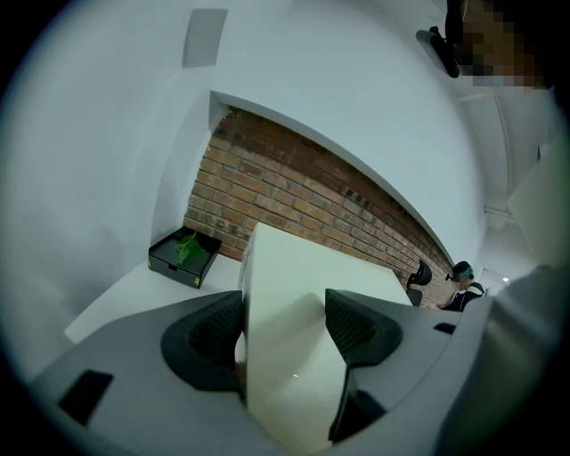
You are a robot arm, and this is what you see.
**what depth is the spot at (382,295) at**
0.125m

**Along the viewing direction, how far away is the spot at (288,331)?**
0.078m

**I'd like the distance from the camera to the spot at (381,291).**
0.128m

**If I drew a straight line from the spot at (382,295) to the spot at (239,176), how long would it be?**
0.680m

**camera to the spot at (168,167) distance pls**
0.389m

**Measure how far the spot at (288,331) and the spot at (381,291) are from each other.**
0.120m

